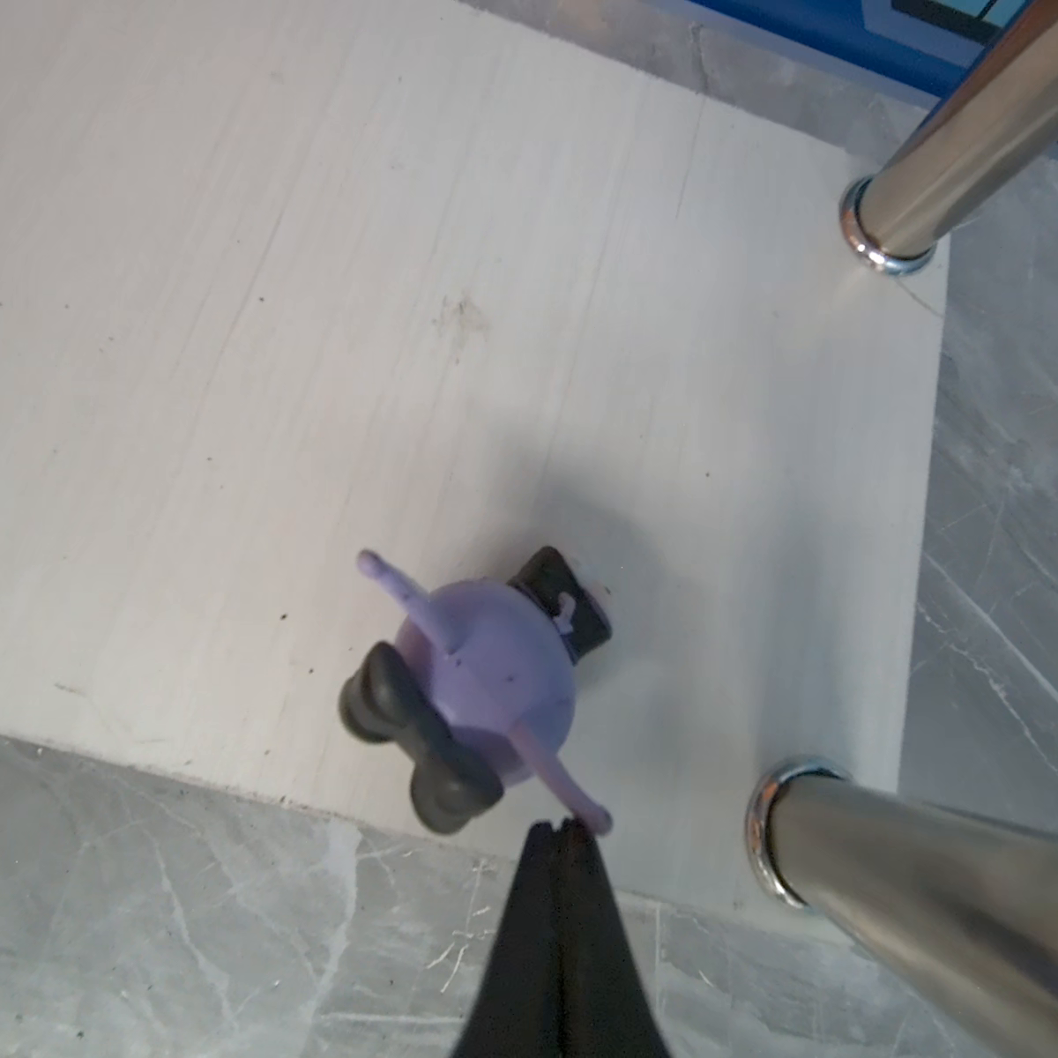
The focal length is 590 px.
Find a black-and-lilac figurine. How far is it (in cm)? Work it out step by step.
Position in the image: (469, 692)
Edges: (341, 692), (575, 691)
Size in pixels = sqrt((575 - 341)^2 + (692 - 691)^2) = 234 px
Physical size ≈ 3.9 cm
Depth = focal length * physical size / size in pixels = 590 * 3.9 / 234 = 9.8 cm
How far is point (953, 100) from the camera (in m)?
0.142
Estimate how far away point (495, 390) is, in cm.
14.6
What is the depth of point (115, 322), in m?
0.136
